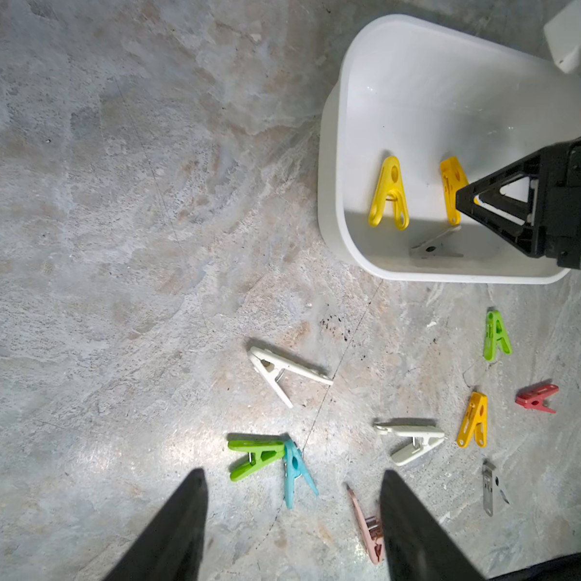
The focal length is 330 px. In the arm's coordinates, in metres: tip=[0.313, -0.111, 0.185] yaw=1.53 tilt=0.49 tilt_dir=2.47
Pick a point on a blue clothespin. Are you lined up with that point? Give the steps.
Blue clothespin: at (292, 452)
Spot straight below the gripper: (227, 346)
Error right in the picture ~ 0.053 m
Error up in the picture ~ -0.089 m
Picture right, in the arm's axes = (cos(yaw), sin(yaw)) = (cos(1.53), sin(1.53)) = (0.041, 0.999)
Picture up, in the arm's axes = (-sin(yaw), cos(yaw)) = (-0.999, 0.041)
Move = error right * picture right + error up * picture up = 0.053 * (0.041, 0.999) + (-0.089) * (-0.999, 0.041) = (0.091, 0.049) m
Target = tip + move = (0.313, -0.111) + (0.091, 0.049) = (0.404, -0.062) m
Length of the move = sqrt(0.091**2 + 0.049**2) = 0.103 m
Lined up (within 0.02 m)? 0.103 >= 0.02, so no
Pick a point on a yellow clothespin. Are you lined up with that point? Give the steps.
Yellow clothespin: at (389, 192)
Spot straight below the gripper: (227, 346)
Error right in the picture ~ 0.140 m
Error up in the picture ~ 0.121 m
Picture right, in the arm's axes = (cos(yaw), sin(yaw)) = (cos(1.53), sin(1.53)) = (0.041, 0.999)
Picture up, in the arm's axes = (-sin(yaw), cos(yaw)) = (-0.999, 0.041)
Move = error right * picture right + error up * picture up = 0.140 * (0.041, 0.999) + 0.121 * (-0.999, 0.041) = (-0.115, 0.145) m
Target = tip + move = (0.313, -0.111) + (-0.115, 0.145) = (0.198, 0.034) m
Length of the move = sqrt((-0.115)**2 + 0.145**2) = 0.185 m
Lined up (within 0.02 m)? 0.185 >= 0.02, so no
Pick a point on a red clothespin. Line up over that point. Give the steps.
Red clothespin: at (534, 398)
Spot straight below the gripper: (227, 346)
Error right in the picture ~ 0.334 m
Error up in the picture ~ -0.076 m
Picture right, in the arm's axes = (cos(yaw), sin(yaw)) = (cos(1.53), sin(1.53)) = (0.041, 0.999)
Picture up, in the arm's axes = (-sin(yaw), cos(yaw)) = (-0.999, 0.041)
Move = error right * picture right + error up * picture up = 0.334 * (0.041, 0.999) + (-0.076) * (-0.999, 0.041) = (0.090, 0.331) m
Target = tip + move = (0.313, -0.111) + (0.090, 0.331) = (0.403, 0.220) m
Length of the move = sqrt(0.090**2 + 0.331**2) = 0.343 m
Lined up to begin with (within 0.02 m)? 0.343 >= 0.02, so no
